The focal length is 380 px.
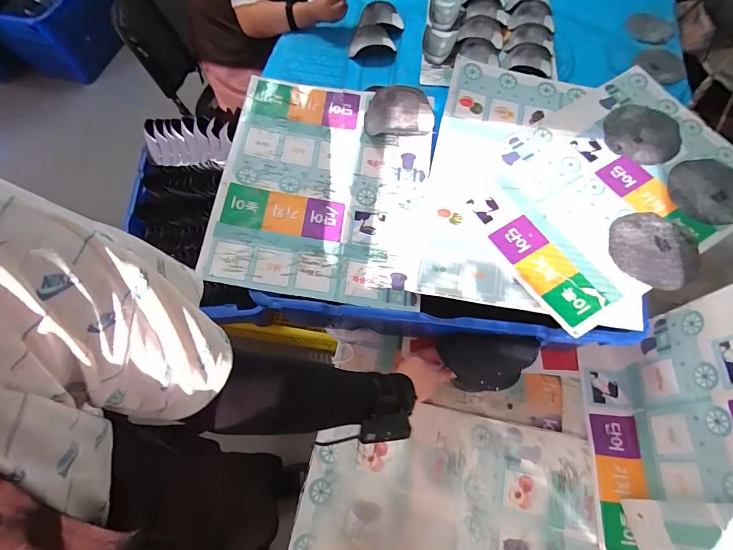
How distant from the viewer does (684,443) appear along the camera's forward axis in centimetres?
55.2

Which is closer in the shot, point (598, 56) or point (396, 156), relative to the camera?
point (396, 156)

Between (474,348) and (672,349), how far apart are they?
326 mm

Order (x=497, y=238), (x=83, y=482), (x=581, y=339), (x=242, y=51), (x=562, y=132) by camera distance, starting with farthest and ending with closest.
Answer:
(x=242, y=51), (x=562, y=132), (x=497, y=238), (x=581, y=339), (x=83, y=482)

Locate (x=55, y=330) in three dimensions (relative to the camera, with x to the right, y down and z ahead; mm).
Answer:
(-178, 32, 228)

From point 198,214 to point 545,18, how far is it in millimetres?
1228

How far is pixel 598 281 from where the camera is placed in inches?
25.06

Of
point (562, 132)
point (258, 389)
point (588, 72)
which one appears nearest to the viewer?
point (258, 389)

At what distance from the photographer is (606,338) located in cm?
59.1

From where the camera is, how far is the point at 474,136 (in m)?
0.783

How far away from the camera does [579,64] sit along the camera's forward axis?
1.164 meters

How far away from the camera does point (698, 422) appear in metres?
0.538

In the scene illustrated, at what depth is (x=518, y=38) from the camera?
3.741ft

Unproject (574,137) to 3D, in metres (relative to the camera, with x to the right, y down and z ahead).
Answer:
(0.428, -0.280, 0.772)

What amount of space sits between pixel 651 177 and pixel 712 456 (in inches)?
19.72

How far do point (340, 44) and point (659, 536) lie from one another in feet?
4.440

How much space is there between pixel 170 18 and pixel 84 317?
1522 millimetres

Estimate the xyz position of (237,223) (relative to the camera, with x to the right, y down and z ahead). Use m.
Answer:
(-0.230, -0.092, 0.704)

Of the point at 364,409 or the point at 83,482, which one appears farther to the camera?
the point at 364,409

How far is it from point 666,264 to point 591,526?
46.1 cm

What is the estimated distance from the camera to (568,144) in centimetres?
76.8

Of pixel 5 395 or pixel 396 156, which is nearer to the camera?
pixel 5 395

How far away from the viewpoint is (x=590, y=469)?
2.109 ft
